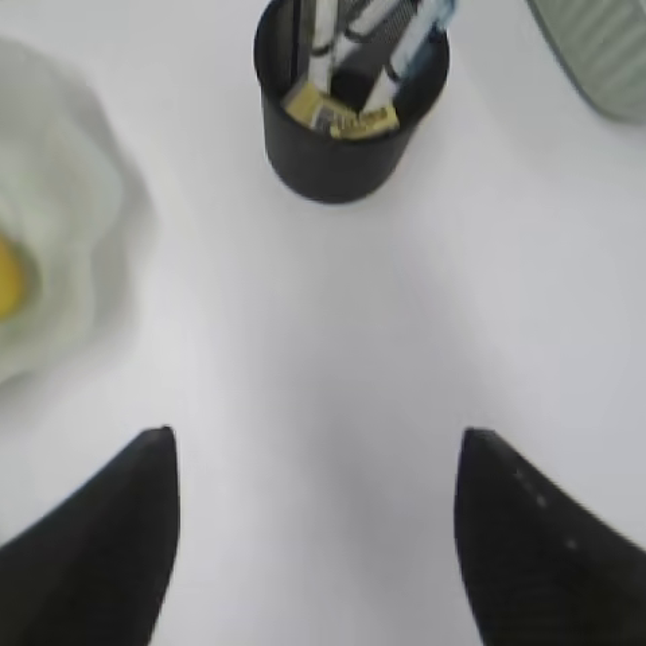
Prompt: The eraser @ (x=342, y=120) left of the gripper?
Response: no

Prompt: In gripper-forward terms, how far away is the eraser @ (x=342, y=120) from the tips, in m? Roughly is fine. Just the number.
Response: 0.19

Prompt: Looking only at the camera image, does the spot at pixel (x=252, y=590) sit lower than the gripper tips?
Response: yes

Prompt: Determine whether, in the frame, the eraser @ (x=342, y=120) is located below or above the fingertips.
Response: above

